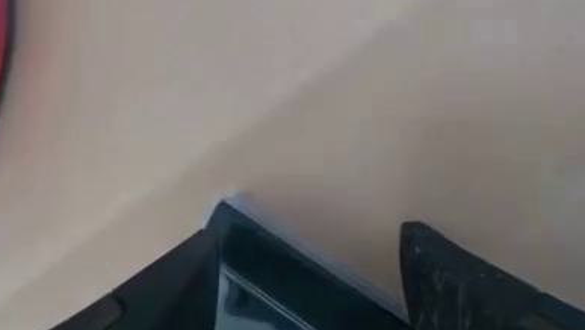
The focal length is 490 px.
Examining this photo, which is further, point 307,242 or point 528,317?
point 307,242

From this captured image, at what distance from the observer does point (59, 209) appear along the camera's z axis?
0.453 ft

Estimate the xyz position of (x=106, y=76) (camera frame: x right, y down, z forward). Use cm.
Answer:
(-5.1, -2.4, 13.2)

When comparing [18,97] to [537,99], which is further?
[18,97]

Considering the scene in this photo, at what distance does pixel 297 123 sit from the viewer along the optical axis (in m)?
0.12

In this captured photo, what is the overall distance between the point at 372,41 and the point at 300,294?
60 millimetres

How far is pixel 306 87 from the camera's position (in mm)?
114

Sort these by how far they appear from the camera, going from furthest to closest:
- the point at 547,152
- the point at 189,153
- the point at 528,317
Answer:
the point at 189,153, the point at 547,152, the point at 528,317

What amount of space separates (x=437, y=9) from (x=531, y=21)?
0.02 m

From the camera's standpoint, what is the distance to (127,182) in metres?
0.13

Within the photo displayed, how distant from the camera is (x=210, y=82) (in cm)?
12.2

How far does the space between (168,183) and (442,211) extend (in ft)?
0.22

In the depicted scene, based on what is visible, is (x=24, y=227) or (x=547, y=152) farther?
(x=24, y=227)

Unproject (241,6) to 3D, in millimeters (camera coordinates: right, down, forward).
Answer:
(-13, -38, 119)

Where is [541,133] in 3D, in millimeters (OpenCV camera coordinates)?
(50, -6, 100)

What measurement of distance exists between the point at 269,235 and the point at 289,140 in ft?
0.08

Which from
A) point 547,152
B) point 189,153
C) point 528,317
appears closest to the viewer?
point 528,317

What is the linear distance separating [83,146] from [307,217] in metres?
0.07

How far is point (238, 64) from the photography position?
12.0cm

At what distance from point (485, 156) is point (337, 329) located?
51 mm

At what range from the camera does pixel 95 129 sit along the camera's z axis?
0.438ft

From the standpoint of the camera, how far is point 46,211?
0.459 ft

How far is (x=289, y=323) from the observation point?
117mm
